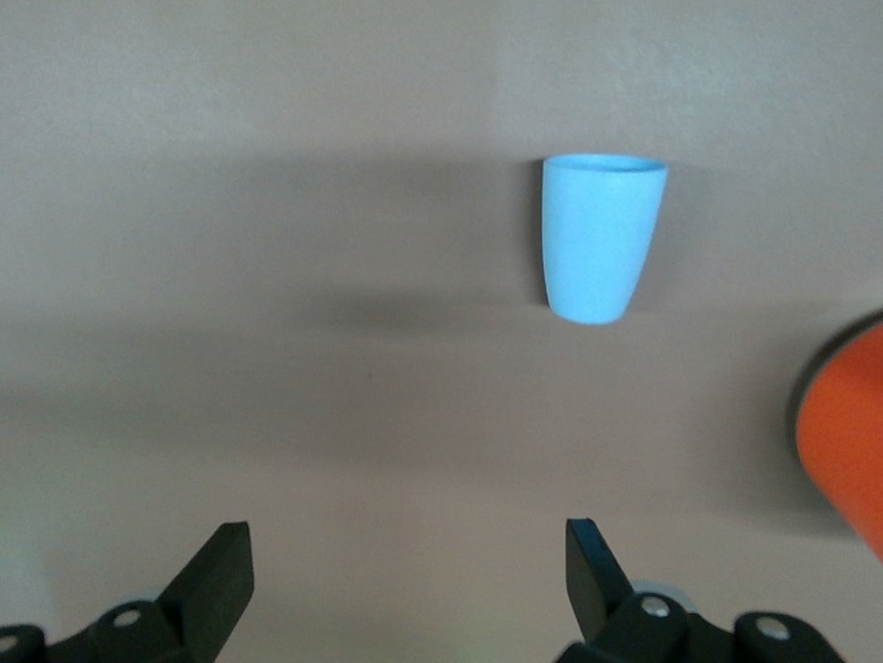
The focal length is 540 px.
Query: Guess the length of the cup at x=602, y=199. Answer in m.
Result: About 0.119 m
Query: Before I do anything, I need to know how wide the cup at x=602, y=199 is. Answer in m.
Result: About 0.068 m
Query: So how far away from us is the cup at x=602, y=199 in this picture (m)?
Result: About 0.317 m
